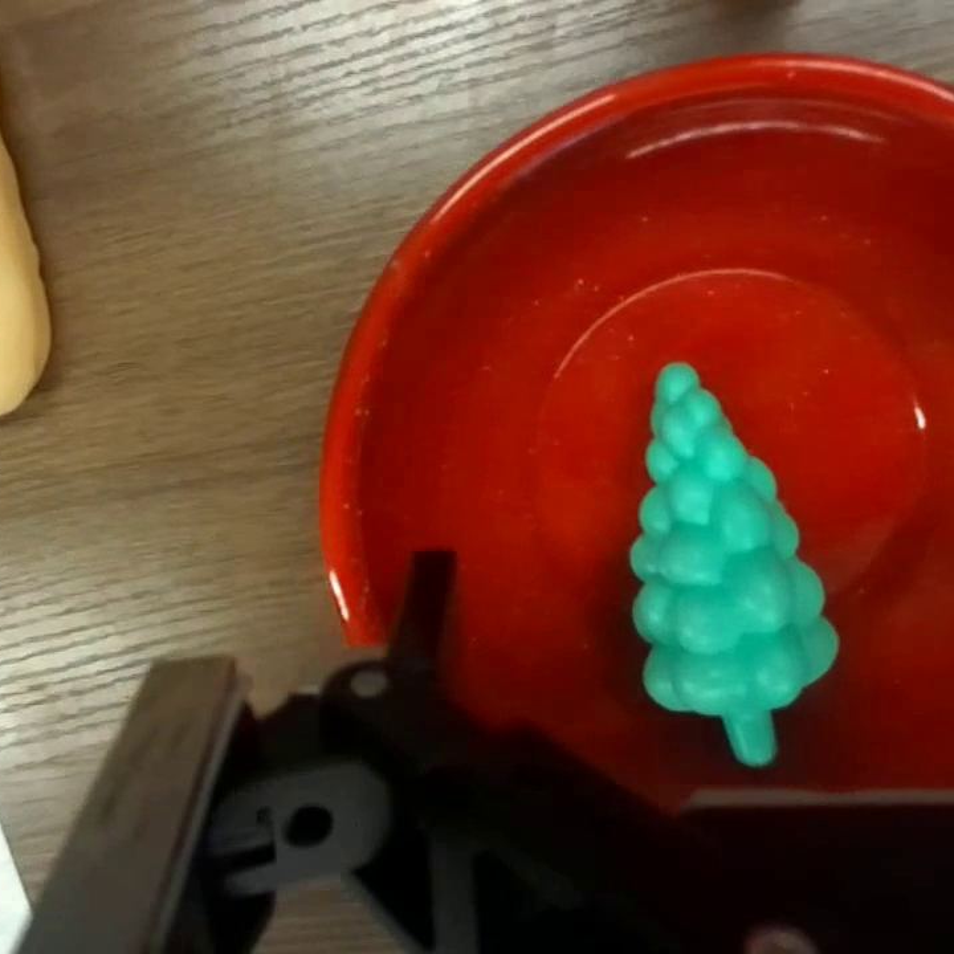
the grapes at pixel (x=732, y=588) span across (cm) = 4
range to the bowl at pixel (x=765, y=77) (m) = 0.17
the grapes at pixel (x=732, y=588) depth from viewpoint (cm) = 21
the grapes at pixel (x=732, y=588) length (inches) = 4
